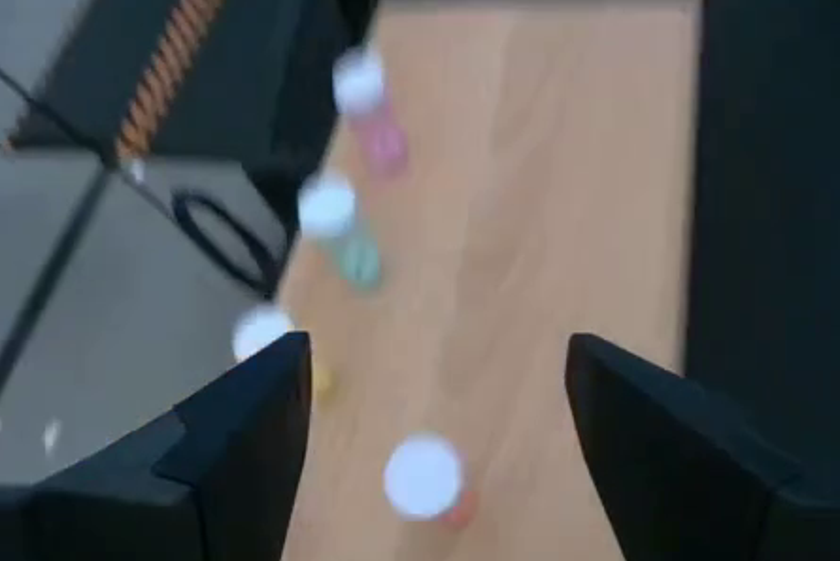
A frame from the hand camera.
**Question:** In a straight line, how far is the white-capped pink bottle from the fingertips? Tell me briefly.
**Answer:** Approximately 11.3 cm.

